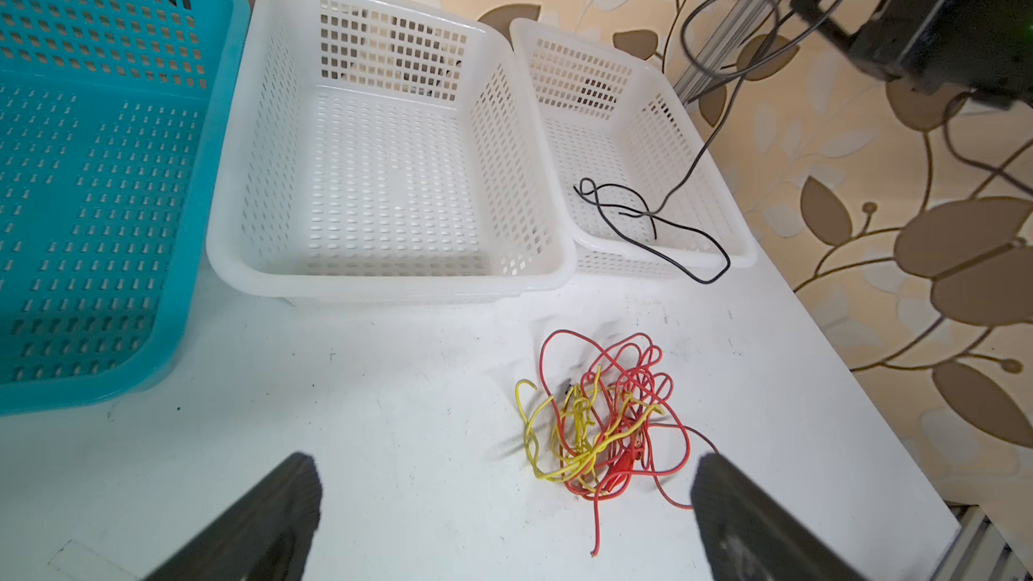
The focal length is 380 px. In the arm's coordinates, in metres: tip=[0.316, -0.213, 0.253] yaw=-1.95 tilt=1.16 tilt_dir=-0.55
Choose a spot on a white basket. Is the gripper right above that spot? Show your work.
White basket: at (384, 189)
Where the gripper would land: (381, 545)
Error right in the picture ≈ -0.054 m
Error up in the picture ≈ 0.295 m
Picture right, in the arm's axes = (cos(yaw), sin(yaw)) = (cos(-1.95), sin(-1.95)) = (-0.370, -0.929)
Picture up, in the arm's axes = (-sin(yaw), cos(yaw)) = (0.929, -0.370)
Move = error right * picture right + error up * picture up = -0.054 * (-0.370, -0.929) + 0.295 * (0.929, -0.370) = (0.294, -0.059) m
New position = tip + move = (0.316, -0.213) + (0.294, -0.059) = (0.610, -0.272) m
Length of the move = sqrt(0.294^2 + (-0.059)^2) = 0.300 m
Lined up (within 0.02 m)? 0.300 >= 0.02, so no
